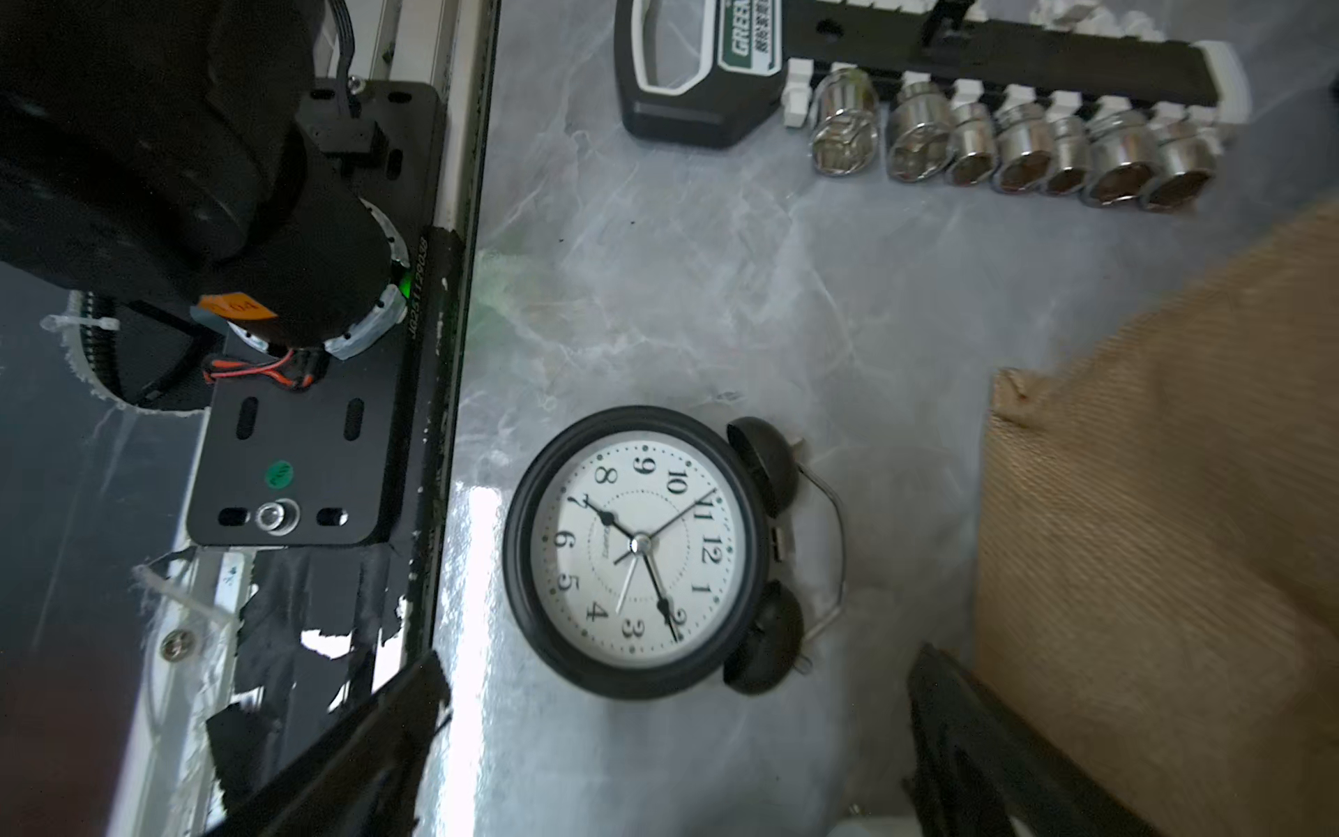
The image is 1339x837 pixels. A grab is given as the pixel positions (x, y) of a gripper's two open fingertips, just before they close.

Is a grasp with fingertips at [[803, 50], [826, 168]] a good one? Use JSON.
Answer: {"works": false, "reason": "slips"}

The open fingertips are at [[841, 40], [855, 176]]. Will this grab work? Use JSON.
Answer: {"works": true}

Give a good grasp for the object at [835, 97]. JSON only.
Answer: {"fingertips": [[818, 51], [868, 167]]}

